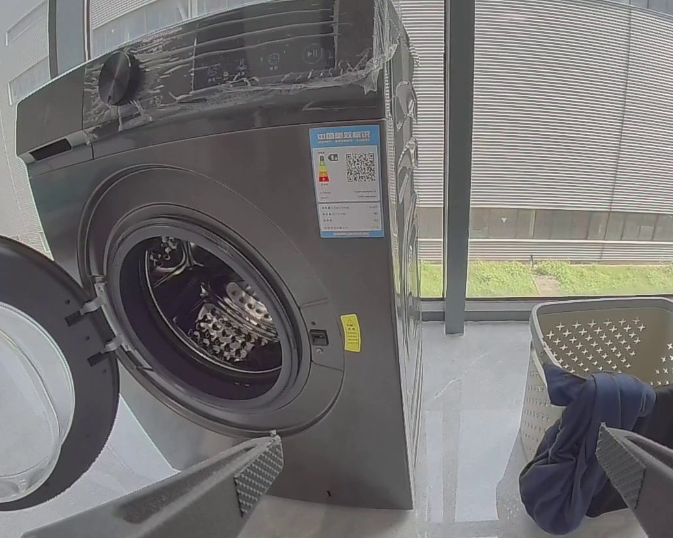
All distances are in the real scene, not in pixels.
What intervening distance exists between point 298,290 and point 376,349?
116 mm

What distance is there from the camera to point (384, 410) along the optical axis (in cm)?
45.1

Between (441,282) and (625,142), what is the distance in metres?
0.809

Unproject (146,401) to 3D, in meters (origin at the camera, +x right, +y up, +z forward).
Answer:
(-0.385, -0.252, 0.629)

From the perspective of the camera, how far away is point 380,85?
0.905 ft

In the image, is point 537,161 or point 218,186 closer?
point 218,186

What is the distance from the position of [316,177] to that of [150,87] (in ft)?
0.700

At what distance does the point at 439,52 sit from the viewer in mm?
820

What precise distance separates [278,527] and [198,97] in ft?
2.498

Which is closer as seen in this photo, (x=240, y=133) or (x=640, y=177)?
(x=240, y=133)

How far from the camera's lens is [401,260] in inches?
15.07

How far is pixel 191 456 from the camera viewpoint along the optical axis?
2.261 feet

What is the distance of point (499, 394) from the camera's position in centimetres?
82.2

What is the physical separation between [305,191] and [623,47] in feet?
3.687

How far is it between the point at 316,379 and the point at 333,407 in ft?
0.173

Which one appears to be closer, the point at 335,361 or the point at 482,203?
the point at 335,361

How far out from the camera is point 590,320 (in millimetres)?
582

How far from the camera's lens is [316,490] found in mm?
614

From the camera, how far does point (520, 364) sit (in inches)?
35.51

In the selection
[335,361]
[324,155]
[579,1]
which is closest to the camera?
[324,155]

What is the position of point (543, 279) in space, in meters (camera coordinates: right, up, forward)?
(0.756, -0.040, 1.091)

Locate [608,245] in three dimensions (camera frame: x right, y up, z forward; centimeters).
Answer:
(97.4, 9.1, 96.1)

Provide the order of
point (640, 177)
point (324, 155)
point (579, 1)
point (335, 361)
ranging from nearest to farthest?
point (324, 155), point (335, 361), point (579, 1), point (640, 177)
